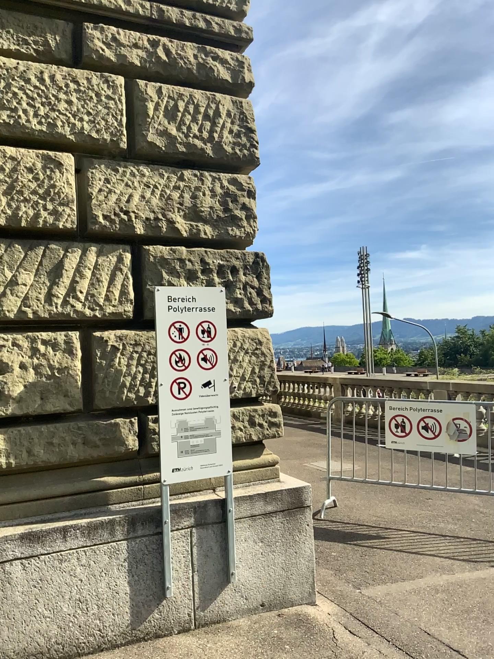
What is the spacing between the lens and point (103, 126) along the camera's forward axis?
10.6ft

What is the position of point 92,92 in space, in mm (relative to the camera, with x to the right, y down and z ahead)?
(-895, -1340, 3207)

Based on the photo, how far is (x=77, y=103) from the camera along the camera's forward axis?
317 centimetres

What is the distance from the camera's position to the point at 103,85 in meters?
3.23

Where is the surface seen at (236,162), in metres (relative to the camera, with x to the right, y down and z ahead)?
(-0.06, -1.04, 3.57)

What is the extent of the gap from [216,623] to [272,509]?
0.70 m

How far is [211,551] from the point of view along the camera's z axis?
3.13 metres

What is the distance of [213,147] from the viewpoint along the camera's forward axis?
138 inches

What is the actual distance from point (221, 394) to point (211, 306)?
512 mm

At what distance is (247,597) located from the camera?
323 cm

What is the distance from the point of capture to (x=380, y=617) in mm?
3227

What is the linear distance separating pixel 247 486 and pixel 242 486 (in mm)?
33

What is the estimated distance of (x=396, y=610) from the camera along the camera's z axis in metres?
3.31

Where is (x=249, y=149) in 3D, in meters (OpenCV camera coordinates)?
(0.02, -1.13, 3.59)

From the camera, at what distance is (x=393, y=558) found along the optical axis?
4.11 meters
